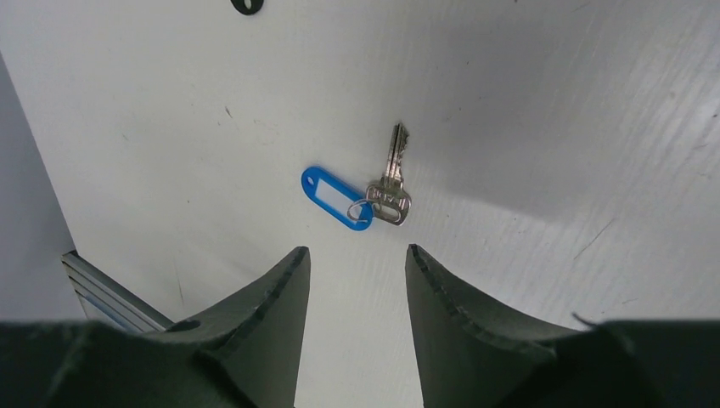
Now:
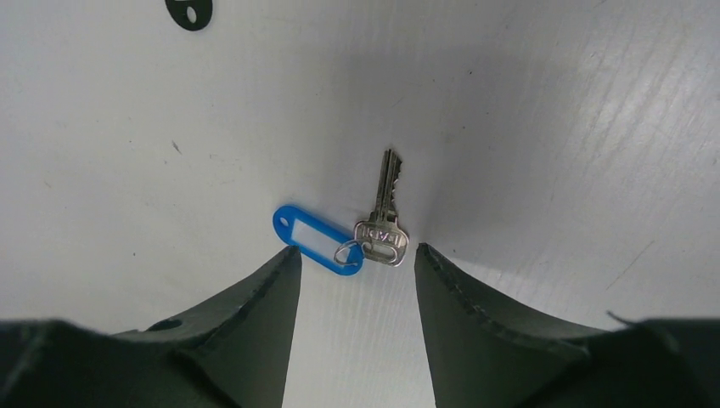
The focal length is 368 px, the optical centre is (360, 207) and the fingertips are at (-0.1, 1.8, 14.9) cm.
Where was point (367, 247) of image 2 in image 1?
[376, 208]
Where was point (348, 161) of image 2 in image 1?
[365, 131]
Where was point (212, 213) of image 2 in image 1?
[253, 169]
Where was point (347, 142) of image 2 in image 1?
[365, 115]
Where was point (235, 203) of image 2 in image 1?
[272, 162]
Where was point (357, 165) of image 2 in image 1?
[371, 135]
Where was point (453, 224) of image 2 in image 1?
[448, 192]
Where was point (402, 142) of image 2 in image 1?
[409, 118]
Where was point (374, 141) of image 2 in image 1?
[386, 116]
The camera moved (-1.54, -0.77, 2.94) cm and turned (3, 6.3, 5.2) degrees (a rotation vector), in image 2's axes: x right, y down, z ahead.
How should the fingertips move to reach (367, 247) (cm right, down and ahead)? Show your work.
Match in image 1: (376, 208)
Lens distortion: small
Corrected for the turn = (376, 208) rotated by (-3, -6.3, -5.2) degrees = (336, 228)
Shift in x = 336 − 367 = -31 px
Pixels from centre = 336 − 360 = -24 px
Depth = (focal length × move right − pixels from centre × move ahead) / shift = (368 × (-1.54) − (-24) × 2.94) / (-31) = (-566.72 − (-70.56)) / (-31) = -496.16 / (-31) = 16.0 cm
Right of the camera = (x − centre x) × depth / focal length = (367 − 360) × 16.0 / 368 = 0.3 cm
Down from the camera = (y − centre y) × depth / focal length = (247 − 207) × 16.0 / 368 = 1.7 cm
Offset = (right, down, depth) − fingertips = (0.3, 1.7, 16.0) − (-0.1, 1.8, 14.9) = (0.4, -0.1, 1.1) cm
Would closing now pinch that exact spot? maybe
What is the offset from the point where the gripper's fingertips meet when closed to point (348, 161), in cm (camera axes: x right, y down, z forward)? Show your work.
Match in image 1: (365, 131)
Lens distortion: small
Corrected for the turn = (365, 131) rotated by (-3, -6.3, -5.2) degrees = (319, 152)
Shift in x = 319 − 348 = -29 px
Pixels from centre = 319 − 360 = -41 px
Depth = (focal length × move right − pixels from centre × move ahead) / shift = (368 × (-1.54) − (-41) × 2.94) / (-29) = (-566.72 − (-120.54)) / (-29) = -446.18 / (-29) = 15.4 cm
Right of the camera = (x − centre x) × depth / focal length = (348 − 360) × 15.4 / 368 = -0.5 cm
Down from the camera = (y − centre y) × depth / focal length = (161 − 207) × 15.4 / 368 = -1.9 cm
Offset = (right, down, depth) − fingertips = (-0.5, -1.9, 15.4) − (-0.1, 1.8, 14.9) = (-0.4, -3.7, 0.5) cm
Would closing now pinch that exact spot? no
